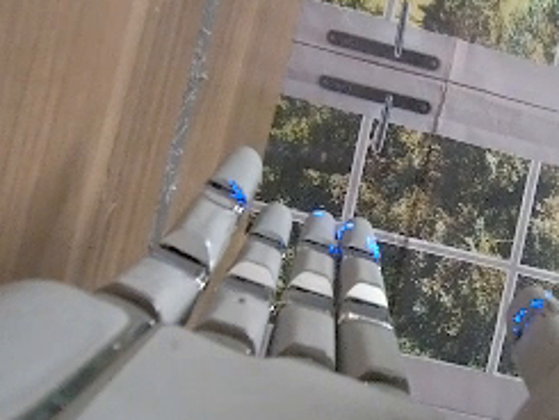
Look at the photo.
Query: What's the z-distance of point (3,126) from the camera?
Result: 17.7cm
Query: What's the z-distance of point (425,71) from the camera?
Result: 54.7cm
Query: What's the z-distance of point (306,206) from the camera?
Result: 56.3cm
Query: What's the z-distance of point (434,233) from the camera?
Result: 54.4cm
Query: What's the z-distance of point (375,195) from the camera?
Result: 55.4cm
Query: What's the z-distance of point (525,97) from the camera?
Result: 53.1cm
